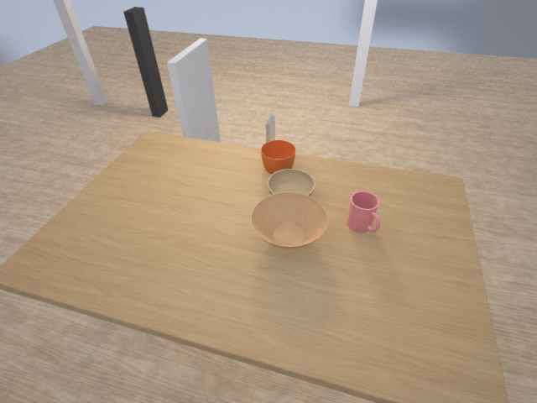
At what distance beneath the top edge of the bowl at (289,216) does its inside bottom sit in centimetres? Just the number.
7.3
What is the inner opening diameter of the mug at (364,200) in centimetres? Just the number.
6.9
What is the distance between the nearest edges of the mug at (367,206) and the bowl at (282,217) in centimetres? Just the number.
7.3
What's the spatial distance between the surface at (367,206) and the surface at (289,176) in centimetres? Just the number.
28.0
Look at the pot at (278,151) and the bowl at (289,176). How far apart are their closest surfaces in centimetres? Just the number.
1.7
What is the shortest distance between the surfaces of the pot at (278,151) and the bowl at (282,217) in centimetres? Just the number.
17.1
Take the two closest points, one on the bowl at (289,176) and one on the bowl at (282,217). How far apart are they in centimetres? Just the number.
2.5
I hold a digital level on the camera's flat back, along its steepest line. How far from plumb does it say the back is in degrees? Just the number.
42
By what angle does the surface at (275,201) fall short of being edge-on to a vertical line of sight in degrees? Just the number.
33
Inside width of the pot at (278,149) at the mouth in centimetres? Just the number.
11.6
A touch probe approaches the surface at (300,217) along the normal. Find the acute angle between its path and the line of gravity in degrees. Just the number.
46
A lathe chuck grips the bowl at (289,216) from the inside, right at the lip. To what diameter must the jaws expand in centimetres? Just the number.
20.1
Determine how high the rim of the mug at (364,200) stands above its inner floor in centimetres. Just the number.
9.1
